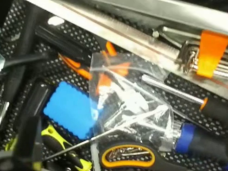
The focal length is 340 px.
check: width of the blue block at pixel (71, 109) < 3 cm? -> no
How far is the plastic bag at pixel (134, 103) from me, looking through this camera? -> 40.8 cm
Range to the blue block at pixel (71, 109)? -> 42.8 cm
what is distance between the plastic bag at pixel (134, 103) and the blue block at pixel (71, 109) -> 7.9 cm
